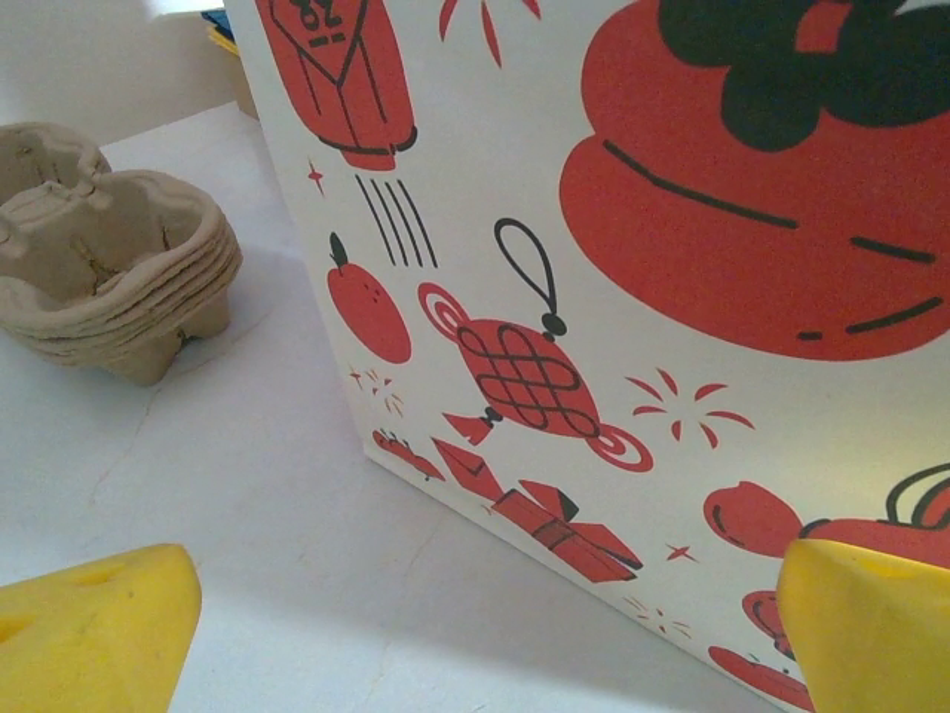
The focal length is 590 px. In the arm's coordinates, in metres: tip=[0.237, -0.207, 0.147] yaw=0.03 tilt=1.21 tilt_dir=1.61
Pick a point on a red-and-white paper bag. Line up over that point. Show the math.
Red-and-white paper bag: pixel (625, 296)
Spot straight below the gripper: below the image
Gap right in the image ≈ 0.027 m
Gap up in the image ≈ 0.043 m
Image right, in the arm's axes = (cos(yaw), sin(yaw)) = (cos(0.03), sin(0.03)) = (1.000, 0.030)
Image up, in the arm's axes = (-sin(yaw), cos(yaw)) = (-0.030, 1.000)
Move = gap right × image right + gap up × image up = 0.027 × (1.000, 0.030) + 0.043 × (-0.030, 1.000) = (0.026, 0.044) m
Goal = tip + move = (0.237, -0.207) + (0.026, 0.044) = (0.263, -0.163) m
Distance to move = √(0.026² + 0.044²) = 0.051 m
Lined up to begin with (within 0.02 m)? 0.051 ≥ 0.02, so no
